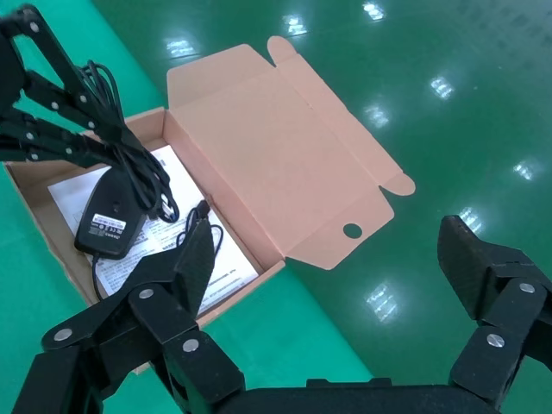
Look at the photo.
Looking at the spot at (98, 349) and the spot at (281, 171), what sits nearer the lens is the spot at (98, 349).
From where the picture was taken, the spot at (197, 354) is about 8.1 cm away.
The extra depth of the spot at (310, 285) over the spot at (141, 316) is 34.0 cm.
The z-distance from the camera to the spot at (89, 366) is 9.1 cm.
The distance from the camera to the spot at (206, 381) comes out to 7.4 cm.
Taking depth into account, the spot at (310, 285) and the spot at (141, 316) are 35.4 cm apart.
